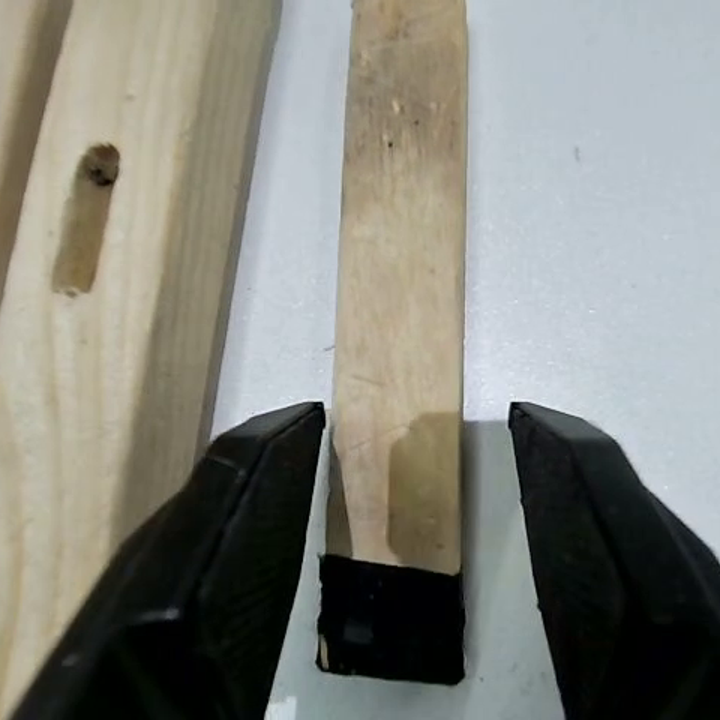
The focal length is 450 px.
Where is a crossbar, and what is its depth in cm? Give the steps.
Pixel: (399, 302)
Edge pixels: (335, 342), (463, 342)
Size in the image = 463 - 335 = 128 px
Actual size ~ 2.7 cm
Distance from the camera = focal length * actual size / size in the image = 450 * 2.7 / 128 = 9.5 cm
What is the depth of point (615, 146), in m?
0.115
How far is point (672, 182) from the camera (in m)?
0.112
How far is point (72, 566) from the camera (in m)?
0.083
